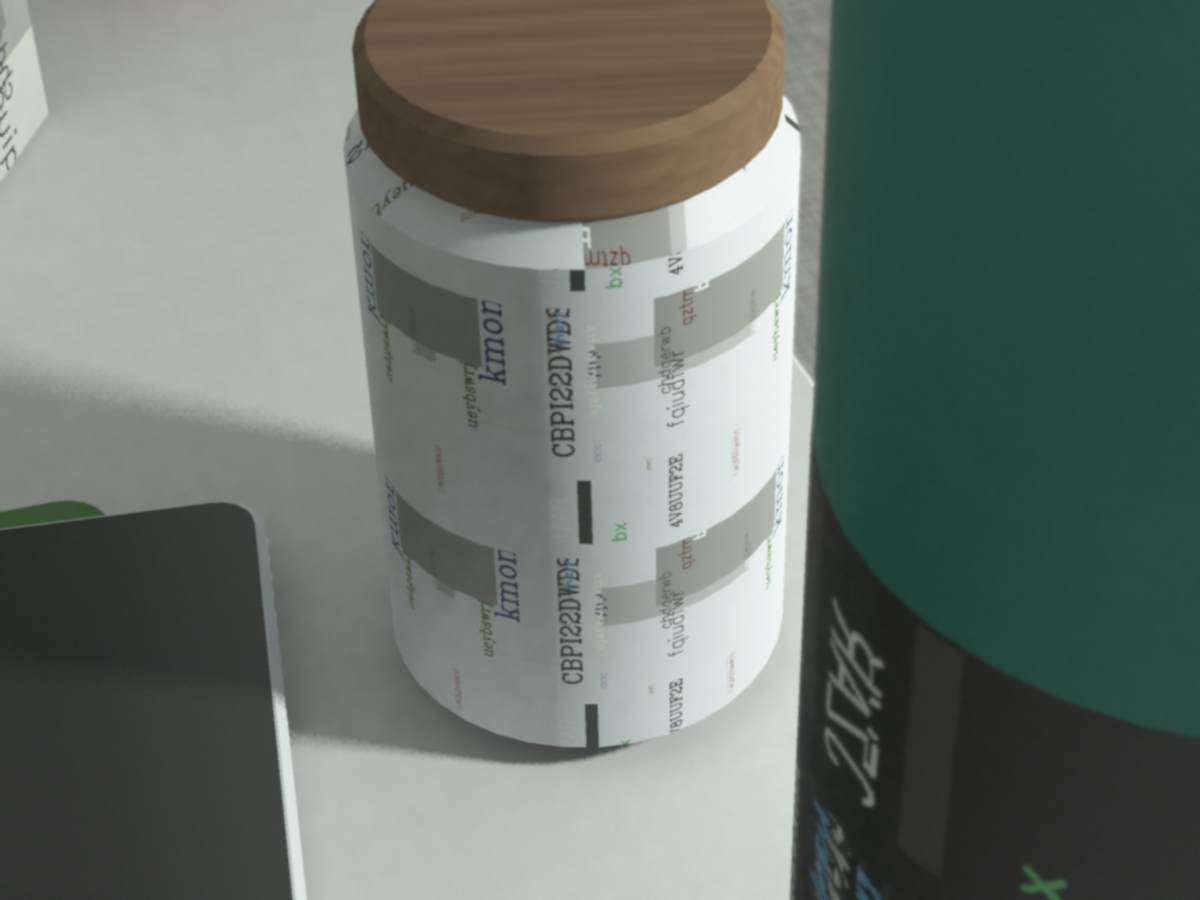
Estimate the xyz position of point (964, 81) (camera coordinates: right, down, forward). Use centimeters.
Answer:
(2.9, -3.0, 19.5)

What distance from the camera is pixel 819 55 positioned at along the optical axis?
1785 millimetres

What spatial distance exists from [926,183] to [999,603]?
0.136 ft

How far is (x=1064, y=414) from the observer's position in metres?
0.204

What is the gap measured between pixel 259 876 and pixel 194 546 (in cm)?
8.3

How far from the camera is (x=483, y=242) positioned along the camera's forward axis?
359mm

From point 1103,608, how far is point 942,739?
3.0 cm

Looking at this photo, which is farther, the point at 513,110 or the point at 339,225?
the point at 339,225

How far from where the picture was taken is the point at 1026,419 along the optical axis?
20.7cm

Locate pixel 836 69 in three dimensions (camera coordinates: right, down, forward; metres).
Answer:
(0.021, -0.034, 0.219)

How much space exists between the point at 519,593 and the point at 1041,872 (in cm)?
17.3

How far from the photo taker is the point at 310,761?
43.0cm

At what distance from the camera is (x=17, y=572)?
0.453m

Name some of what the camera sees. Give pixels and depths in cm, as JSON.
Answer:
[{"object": "jar", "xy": [578, 351], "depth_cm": 36.7}]

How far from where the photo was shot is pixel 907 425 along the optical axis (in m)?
0.221

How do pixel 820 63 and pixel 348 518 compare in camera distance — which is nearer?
pixel 348 518

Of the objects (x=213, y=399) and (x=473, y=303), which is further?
(x=213, y=399)

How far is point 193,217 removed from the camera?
561 mm
